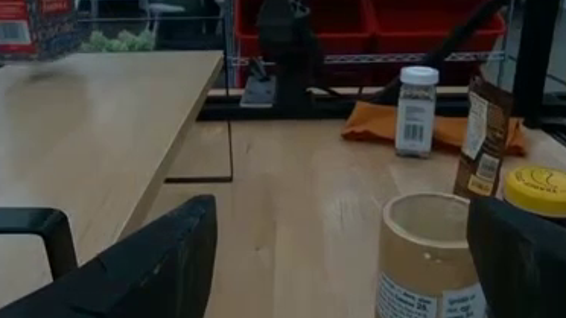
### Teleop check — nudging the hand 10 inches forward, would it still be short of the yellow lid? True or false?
false

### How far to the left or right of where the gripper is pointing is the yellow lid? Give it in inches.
right by 5.4 inches

